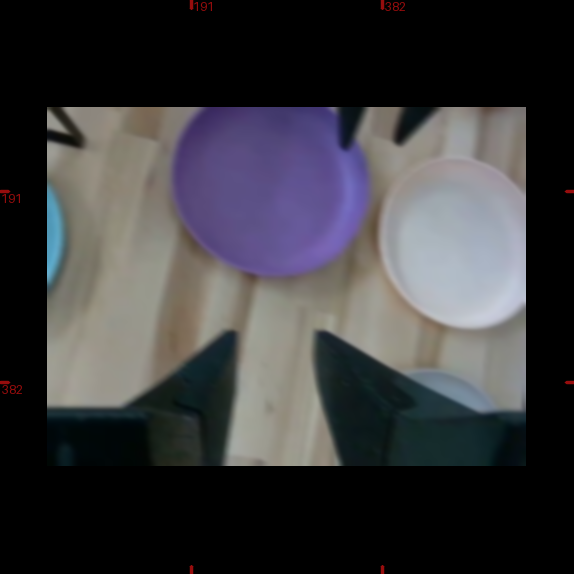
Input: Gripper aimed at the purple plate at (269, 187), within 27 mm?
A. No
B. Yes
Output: A.
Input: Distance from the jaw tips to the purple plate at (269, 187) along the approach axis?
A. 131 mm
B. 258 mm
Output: B.
